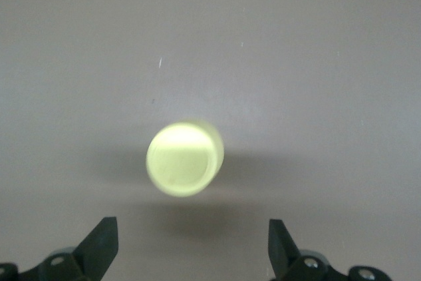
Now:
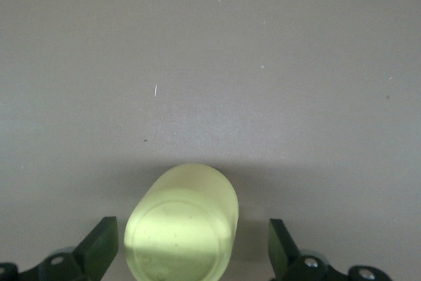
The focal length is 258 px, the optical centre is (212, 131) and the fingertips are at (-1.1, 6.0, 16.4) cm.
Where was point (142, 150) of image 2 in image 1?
[151, 109]
